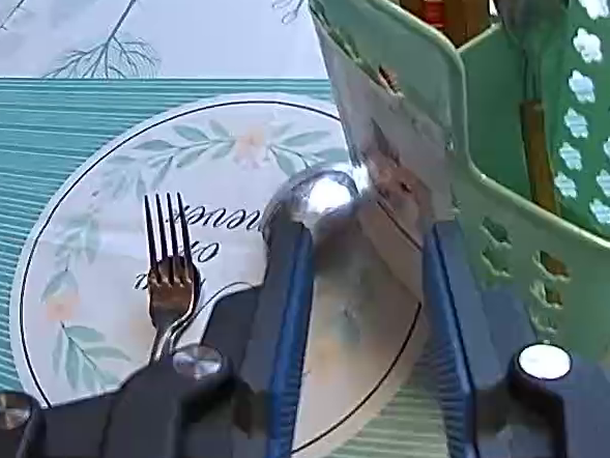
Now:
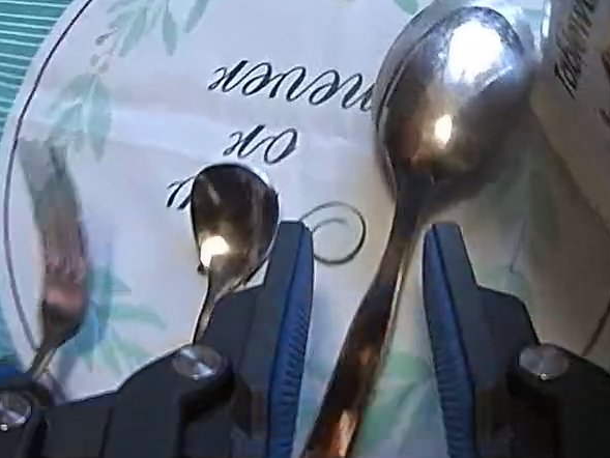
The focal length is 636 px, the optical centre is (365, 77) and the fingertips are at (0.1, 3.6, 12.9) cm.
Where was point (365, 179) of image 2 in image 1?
[258, 268]
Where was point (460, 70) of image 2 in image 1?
[315, 205]
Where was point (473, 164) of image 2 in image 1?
[322, 255]
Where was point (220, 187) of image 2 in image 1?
[170, 275]
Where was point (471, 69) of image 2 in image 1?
[322, 204]
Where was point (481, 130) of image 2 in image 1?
[325, 236]
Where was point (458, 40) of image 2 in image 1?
[316, 188]
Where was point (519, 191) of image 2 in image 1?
[351, 269]
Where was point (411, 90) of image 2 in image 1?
[284, 217]
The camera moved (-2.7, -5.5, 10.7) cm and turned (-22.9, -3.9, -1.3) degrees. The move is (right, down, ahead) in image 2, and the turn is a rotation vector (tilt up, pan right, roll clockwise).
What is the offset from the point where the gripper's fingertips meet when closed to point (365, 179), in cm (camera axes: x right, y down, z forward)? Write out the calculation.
In image 1: (258, 268)
Lens distortion: small
Without the rotation = (258, 268) rotated by (22.9, 3.9, 1.3) degrees = (304, 6)
Shift in y = 6 - 179 = -173 px
Pixels from centre = 6 - 77 = -71 px
Depth = (focal length · move down - pixels from centre · move ahead) / shift = (636 · (-5.5) - (-71) · 10.7) / (-173) = (-3498 - (-759.7)) / (-173) = -2738.3 / (-173) = 15.8 cm
Right of the camera = (x - centre x) · depth / focal length = (365 - 365) · 15.8 / 636 = 0.0 cm
Down from the camera = (y - centre y) · depth / focal length = (179 - 77) · 15.8 / 636 = 2.5 cm
From the fingertips = (right, down, depth) - fingertips = (0.0, 2.5, 15.8) - (0.1, 3.6, 12.9) = (-0.1, -1.1, 2.9) cm
If I closed now, would that point be between the fingertips? no
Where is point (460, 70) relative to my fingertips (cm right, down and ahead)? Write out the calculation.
In image 1: (315, 205)
Lens distortion: small
Without the rotation = (315, 205) rotated by (22.9, 3.9, 1.3) degrees = (359, -53)
Shift in y = -53 - 70 = -123 px
Pixels from centre = -53 - 77 = -130 px
Depth = (focal length · move down - pixels from centre · move ahead) / shift = (636 · (-5.5) - (-130) · 10.7) / (-123) = (-3498 - (-1391)) / (-123) = -2107 / (-123) = 17.1 cm
Right of the camera = (x - centre x) · depth / focal length = (460 - 365) · 17.1 / 636 = 2.6 cm
Down from the camera = (y - centre y) · depth / focal length = (70 - 77) · 17.1 / 636 = -0.2 cm
From the fingertips = (right, down, depth) - fingertips = (2.6, -0.2, 17.1) - (0.1, 3.6, 12.9) = (2.5, -3.8, 4.2) cm
If I closed now, would that point be between the fingertips? no
